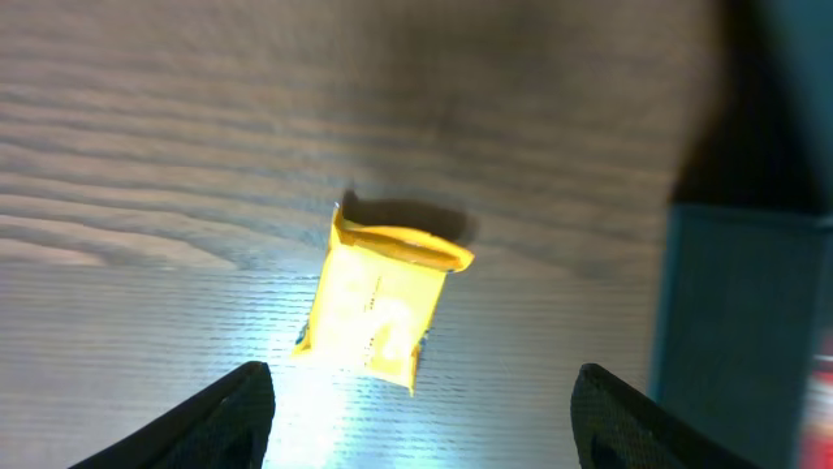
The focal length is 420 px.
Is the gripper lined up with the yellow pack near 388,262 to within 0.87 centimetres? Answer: No
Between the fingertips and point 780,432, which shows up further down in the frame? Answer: Point 780,432
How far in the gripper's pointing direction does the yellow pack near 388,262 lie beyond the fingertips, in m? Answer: 0.081
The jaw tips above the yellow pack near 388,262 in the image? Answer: No
